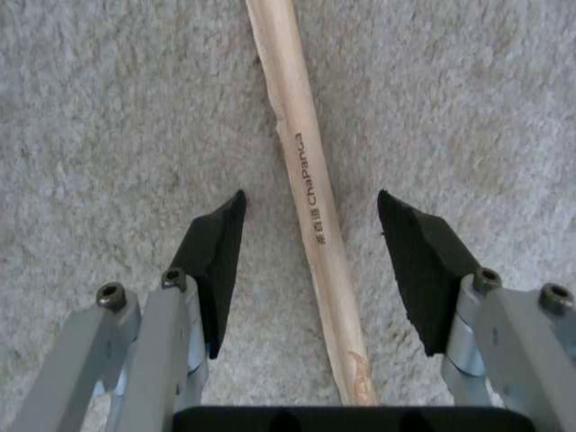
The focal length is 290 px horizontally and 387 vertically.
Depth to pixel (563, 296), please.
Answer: 0.071 m
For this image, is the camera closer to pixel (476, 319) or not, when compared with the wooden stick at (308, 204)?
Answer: yes
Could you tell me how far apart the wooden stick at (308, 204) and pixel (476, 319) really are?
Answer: 0.066 m
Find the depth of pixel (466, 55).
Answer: 0.129 m
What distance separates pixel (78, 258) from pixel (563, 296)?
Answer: 0.165 m
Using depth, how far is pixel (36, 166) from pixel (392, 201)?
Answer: 0.142 m
